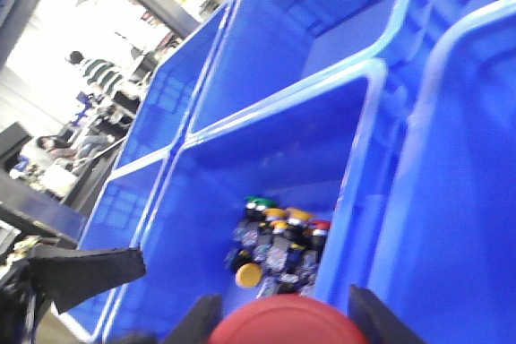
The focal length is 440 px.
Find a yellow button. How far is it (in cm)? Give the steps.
Position in the image: (248, 275)
Endpoints: (249, 263), (249, 287)
Size in the image = 287 - 263 = 24 px
Actual size ≈ 3.3 cm
Distance from the camera = focal length * actual size / size in the image = 440 * 3.3 / 24 = 60.5 cm
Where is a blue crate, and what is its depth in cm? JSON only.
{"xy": [469, 268], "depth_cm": 27.8}
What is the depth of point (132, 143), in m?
1.087
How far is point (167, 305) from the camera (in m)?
0.654
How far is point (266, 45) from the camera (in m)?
0.735
